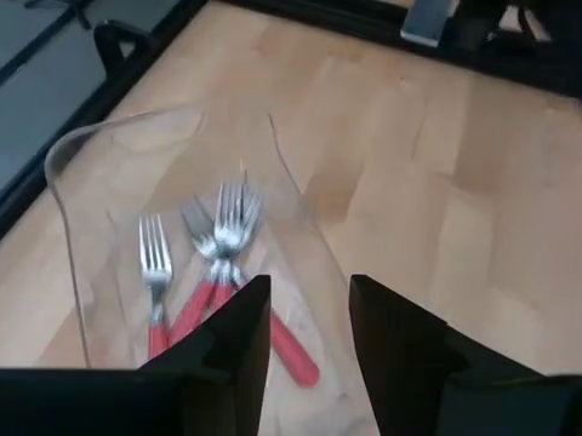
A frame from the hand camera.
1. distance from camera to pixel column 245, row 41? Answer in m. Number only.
0.523
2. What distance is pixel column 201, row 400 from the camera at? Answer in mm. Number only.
40
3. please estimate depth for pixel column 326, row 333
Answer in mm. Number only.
328
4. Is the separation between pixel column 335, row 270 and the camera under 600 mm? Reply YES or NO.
YES
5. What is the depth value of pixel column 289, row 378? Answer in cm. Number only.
30.6
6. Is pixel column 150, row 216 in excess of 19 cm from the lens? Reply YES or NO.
YES
